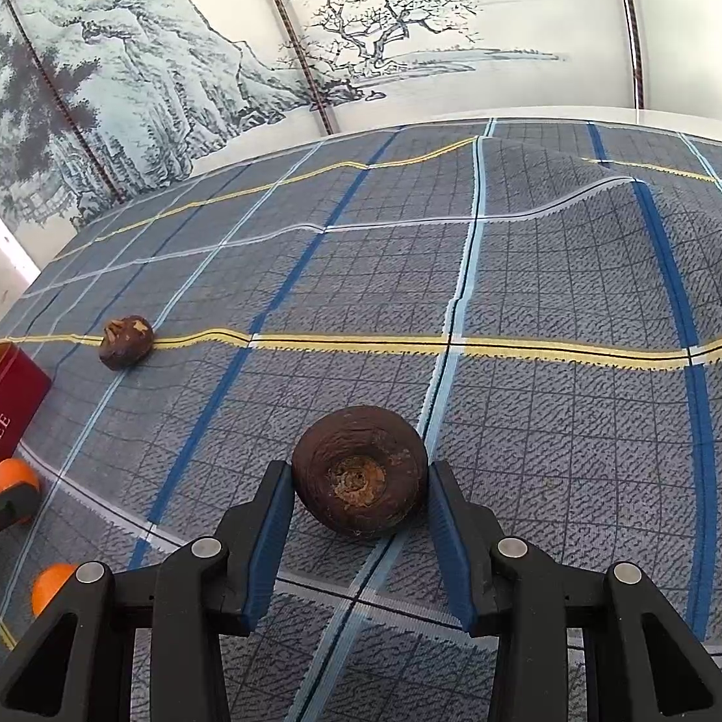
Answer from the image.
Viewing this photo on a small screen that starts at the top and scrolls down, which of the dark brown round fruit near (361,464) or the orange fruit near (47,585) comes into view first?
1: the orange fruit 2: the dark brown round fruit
2
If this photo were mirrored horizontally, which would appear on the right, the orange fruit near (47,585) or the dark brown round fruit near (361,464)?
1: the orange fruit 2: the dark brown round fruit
1
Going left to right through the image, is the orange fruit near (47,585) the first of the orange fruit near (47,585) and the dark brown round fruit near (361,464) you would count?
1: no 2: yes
2
